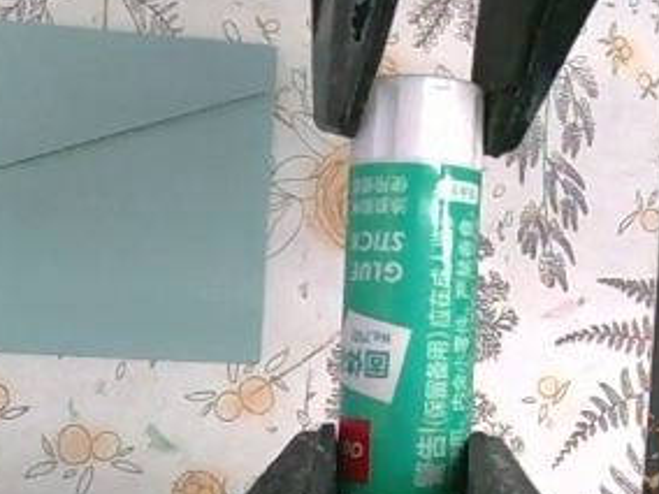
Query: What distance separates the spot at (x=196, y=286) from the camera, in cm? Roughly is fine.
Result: Around 34 cm
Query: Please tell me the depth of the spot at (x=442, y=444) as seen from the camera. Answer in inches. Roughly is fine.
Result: Around 5 in
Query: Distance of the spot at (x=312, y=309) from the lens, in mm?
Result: Around 343 mm
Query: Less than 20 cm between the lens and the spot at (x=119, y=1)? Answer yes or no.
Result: No
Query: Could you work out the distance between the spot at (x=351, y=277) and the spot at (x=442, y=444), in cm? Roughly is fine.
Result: Around 3 cm
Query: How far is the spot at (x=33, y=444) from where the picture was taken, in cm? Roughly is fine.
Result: Around 33 cm
